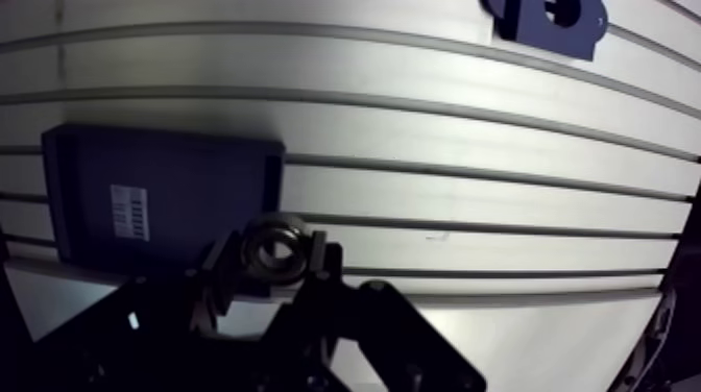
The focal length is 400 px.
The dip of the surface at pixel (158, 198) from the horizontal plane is 0 deg.
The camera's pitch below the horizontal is 67 deg.
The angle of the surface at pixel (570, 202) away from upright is 90 deg.
